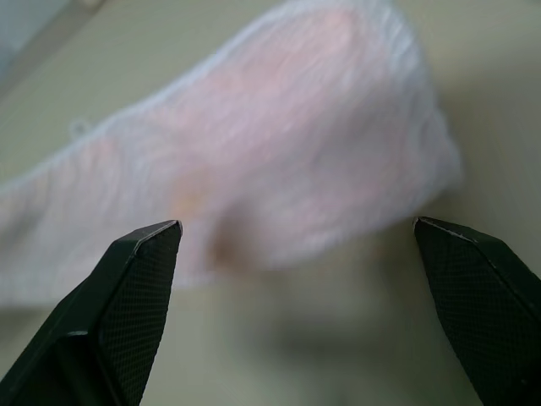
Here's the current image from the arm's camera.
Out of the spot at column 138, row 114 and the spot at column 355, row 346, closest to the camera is the spot at column 355, row 346.
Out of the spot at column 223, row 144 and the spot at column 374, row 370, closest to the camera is the spot at column 374, row 370.
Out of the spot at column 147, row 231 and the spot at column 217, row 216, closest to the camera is the spot at column 147, row 231.
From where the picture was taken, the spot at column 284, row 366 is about 10.1 cm away.
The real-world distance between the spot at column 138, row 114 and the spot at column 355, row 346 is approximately 18.0 cm.
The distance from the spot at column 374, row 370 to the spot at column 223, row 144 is 11.0 cm.
